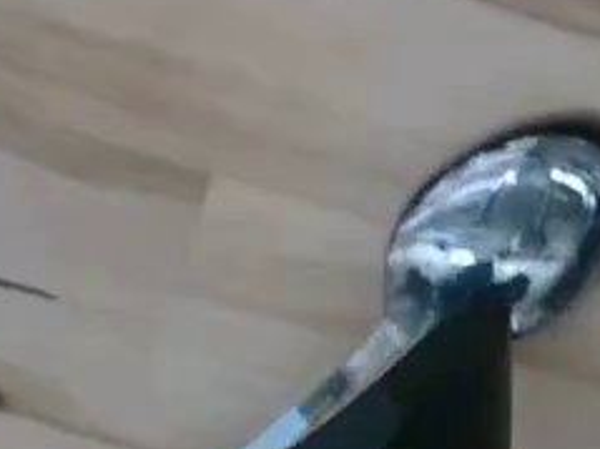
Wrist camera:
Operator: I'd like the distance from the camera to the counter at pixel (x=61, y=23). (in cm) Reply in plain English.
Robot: Seen from the camera, the counter at pixel (x=61, y=23) lies at a depth of 17.6 centimeters.
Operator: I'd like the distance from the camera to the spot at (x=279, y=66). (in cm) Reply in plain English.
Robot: Seen from the camera, the spot at (x=279, y=66) lies at a depth of 16.3 centimeters.
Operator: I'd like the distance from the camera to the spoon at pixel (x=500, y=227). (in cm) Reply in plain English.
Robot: Seen from the camera, the spoon at pixel (x=500, y=227) lies at a depth of 14.0 centimeters.
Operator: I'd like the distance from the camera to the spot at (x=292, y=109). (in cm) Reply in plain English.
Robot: Seen from the camera, the spot at (x=292, y=109) lies at a depth of 16.1 centimeters.
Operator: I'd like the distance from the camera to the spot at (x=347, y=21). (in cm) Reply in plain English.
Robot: Seen from the camera, the spot at (x=347, y=21) lies at a depth of 16.1 centimeters.
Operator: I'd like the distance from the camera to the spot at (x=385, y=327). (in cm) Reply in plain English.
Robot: Seen from the camera, the spot at (x=385, y=327) lies at a depth of 15.1 centimeters.
